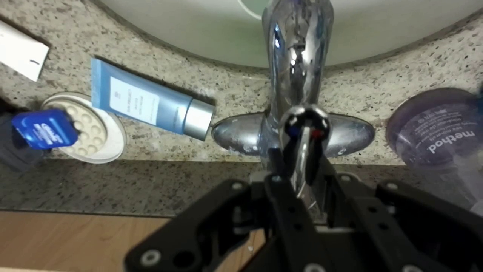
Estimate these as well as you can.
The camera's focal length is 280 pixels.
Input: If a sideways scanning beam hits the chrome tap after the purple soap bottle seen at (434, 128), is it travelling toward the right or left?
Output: left
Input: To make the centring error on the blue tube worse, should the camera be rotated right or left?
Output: right
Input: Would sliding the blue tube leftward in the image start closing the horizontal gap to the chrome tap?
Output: no
